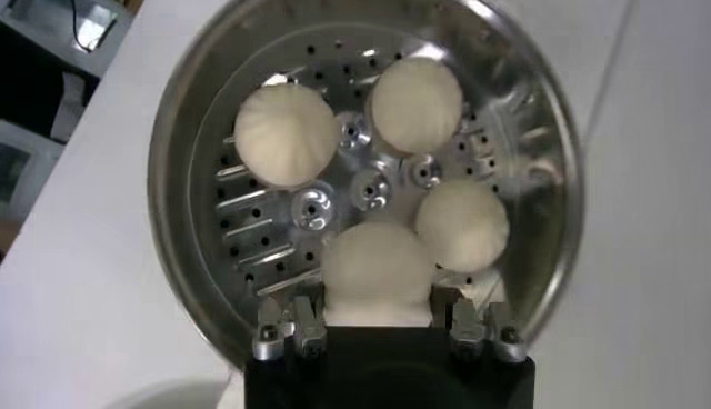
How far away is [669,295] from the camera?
50.6 cm

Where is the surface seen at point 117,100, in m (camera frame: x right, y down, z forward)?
(-0.272, -0.121, 0.409)

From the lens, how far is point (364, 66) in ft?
1.035

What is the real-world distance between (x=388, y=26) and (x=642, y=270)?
0.470m

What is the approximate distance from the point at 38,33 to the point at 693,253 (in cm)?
125.5

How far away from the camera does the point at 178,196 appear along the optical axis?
24.0cm

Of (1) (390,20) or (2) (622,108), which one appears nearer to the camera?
(1) (390,20)

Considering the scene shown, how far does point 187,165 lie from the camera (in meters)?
0.258

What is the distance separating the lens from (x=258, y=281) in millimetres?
288

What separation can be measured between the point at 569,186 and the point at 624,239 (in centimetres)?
28.8

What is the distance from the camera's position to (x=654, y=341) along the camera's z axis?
0.498 meters

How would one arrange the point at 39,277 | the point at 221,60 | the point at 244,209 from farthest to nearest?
the point at 39,277 > the point at 244,209 > the point at 221,60

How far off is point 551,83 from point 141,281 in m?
0.444

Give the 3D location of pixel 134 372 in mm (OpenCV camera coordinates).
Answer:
(-243, 177, 395)

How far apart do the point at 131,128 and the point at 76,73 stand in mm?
606

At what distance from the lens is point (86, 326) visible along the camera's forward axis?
38.8cm

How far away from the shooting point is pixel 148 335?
0.401m

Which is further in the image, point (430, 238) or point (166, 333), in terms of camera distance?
point (166, 333)

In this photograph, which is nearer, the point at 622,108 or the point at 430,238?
the point at 430,238

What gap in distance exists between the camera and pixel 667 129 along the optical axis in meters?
0.484

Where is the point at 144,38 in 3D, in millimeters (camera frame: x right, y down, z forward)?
(-247, -196, 421)

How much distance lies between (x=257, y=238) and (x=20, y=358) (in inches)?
11.99

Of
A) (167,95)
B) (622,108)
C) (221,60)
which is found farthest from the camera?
(622,108)
